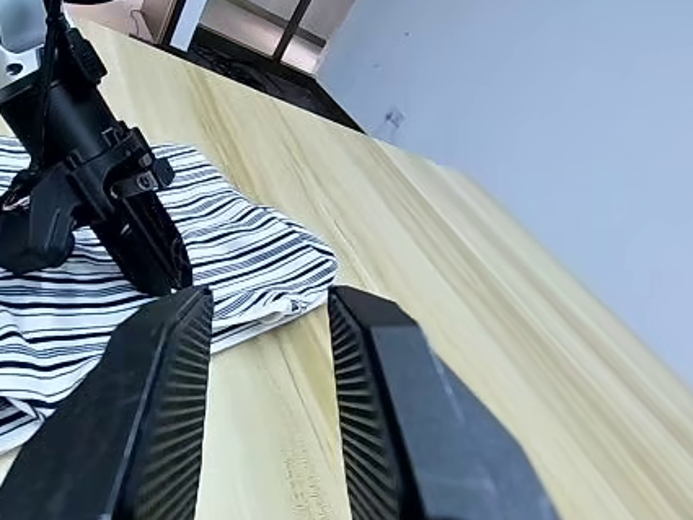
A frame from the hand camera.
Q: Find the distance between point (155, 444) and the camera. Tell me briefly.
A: The range from the camera to point (155, 444) is 5.8 centimeters.
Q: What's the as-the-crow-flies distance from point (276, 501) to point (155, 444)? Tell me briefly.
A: The distance of point (276, 501) from point (155, 444) is about 20.7 centimeters.
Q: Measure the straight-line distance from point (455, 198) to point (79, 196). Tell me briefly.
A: Measured in 3D, the distance from point (455, 198) to point (79, 196) is 70.6 centimeters.
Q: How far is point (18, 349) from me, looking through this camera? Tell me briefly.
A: Relative to the camera, point (18, 349) sits at a depth of 21.5 centimeters.
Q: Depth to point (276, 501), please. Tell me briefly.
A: Looking through the camera, point (276, 501) is about 24.1 centimeters away.
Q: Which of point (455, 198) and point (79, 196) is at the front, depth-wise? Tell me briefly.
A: Out of point (455, 198) and point (79, 196), closest to the camera is point (79, 196).
